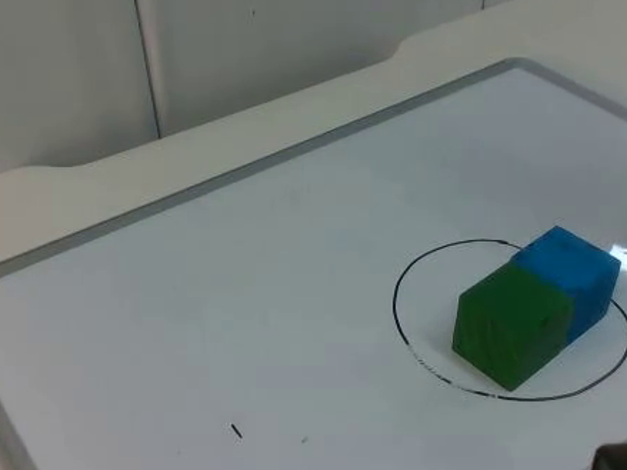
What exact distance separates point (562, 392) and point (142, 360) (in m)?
0.26

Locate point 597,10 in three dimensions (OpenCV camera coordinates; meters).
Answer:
(0.302, -0.238, 0.950)

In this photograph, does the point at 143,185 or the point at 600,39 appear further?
the point at 600,39

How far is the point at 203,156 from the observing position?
0.75 m

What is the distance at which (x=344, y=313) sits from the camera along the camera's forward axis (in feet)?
1.90

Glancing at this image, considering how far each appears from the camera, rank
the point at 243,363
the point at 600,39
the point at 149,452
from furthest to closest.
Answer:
1. the point at 600,39
2. the point at 243,363
3. the point at 149,452

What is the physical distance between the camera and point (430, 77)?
84.7 centimetres

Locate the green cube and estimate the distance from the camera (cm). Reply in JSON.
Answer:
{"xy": [504, 322], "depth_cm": 50.1}

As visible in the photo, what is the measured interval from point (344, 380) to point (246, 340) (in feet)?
0.24

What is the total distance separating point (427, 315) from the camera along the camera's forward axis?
0.58 m

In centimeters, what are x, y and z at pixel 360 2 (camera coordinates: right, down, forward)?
(4.6, -22.5, 86.1)

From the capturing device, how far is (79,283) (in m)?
0.61

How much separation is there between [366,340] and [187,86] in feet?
1.14

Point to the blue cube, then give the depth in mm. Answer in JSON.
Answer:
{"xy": [573, 273], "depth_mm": 528}

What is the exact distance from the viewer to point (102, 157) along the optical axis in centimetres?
78.5

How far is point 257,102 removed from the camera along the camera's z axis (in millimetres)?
854

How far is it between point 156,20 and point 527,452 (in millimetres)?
468

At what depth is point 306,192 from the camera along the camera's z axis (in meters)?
0.69

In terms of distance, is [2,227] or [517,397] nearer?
[517,397]
